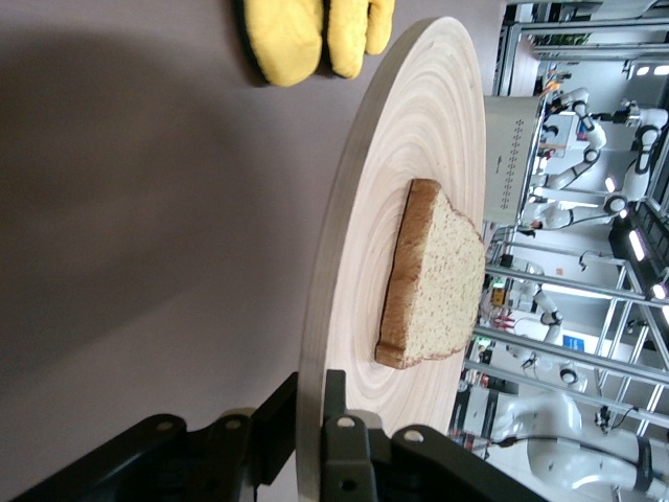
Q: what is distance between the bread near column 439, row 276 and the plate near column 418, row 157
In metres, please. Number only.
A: 0.072
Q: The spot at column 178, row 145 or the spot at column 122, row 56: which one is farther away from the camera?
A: spot at column 178, row 145
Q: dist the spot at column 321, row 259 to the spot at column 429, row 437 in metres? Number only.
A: 0.060
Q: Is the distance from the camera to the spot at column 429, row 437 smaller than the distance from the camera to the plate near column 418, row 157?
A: Yes.
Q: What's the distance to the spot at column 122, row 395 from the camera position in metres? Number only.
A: 0.229
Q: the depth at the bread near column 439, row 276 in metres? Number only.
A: 0.245
